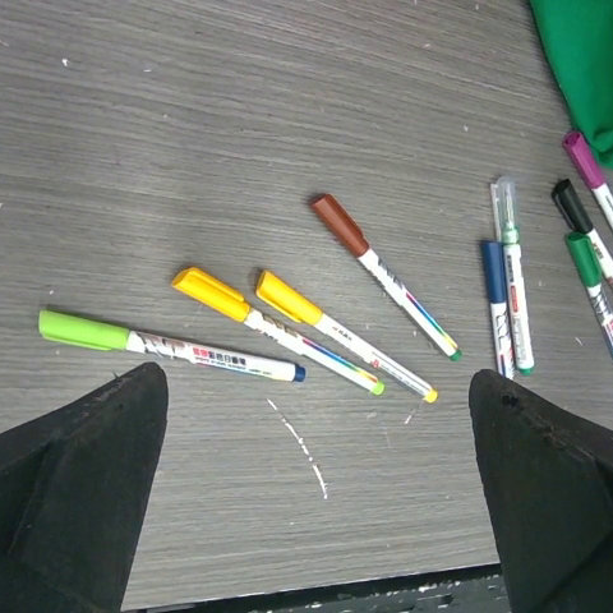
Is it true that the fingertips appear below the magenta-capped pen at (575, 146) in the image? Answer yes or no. Yes
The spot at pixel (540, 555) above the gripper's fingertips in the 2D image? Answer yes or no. No
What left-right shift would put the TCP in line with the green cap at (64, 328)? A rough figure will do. Left by 0.12 meters
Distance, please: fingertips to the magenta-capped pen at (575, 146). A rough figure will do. Around 0.30 meters
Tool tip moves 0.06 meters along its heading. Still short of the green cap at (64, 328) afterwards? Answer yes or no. Yes
